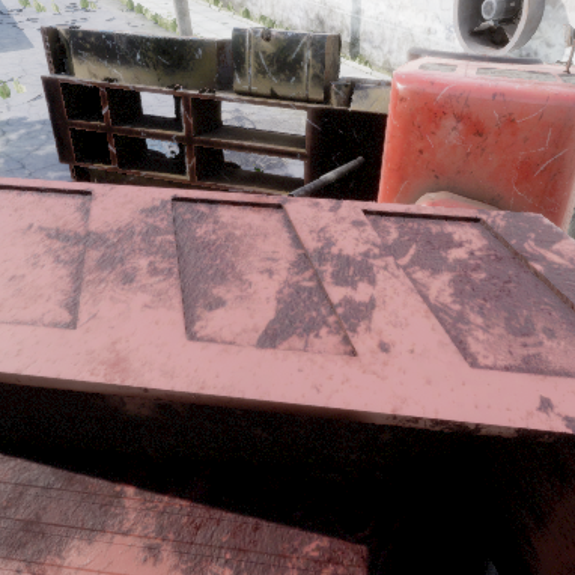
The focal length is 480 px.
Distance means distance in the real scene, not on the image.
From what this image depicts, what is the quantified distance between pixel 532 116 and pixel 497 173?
547 millimetres

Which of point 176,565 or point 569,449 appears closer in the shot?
point 569,449

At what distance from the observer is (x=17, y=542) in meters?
4.41

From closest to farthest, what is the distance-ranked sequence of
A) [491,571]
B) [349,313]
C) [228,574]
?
[349,313] < [491,571] < [228,574]

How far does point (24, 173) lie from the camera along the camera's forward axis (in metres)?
10.4

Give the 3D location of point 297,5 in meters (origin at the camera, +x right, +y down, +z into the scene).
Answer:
(0.46, -11.03, 18.93)

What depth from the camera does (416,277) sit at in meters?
2.25

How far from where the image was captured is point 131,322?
81.0 inches

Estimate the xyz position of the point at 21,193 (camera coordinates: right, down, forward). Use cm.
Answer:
(-158, -57, 306)

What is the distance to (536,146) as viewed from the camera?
4.07m

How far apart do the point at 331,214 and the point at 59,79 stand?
7158 mm

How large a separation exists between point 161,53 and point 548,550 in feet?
25.2

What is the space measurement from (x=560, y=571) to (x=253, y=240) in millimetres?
2844

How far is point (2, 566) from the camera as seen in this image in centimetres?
427

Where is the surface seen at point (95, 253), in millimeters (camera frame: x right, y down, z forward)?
(-933, -167, 2465)

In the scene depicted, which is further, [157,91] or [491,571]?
[157,91]

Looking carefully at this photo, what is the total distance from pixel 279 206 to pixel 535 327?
1.51 m

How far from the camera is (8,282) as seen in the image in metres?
2.37

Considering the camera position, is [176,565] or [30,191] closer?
[30,191]

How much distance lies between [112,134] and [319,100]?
3.54 metres

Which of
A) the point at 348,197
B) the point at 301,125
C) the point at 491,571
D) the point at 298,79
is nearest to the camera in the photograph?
the point at 491,571

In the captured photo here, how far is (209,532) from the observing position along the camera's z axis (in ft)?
14.3

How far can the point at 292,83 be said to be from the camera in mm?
6842
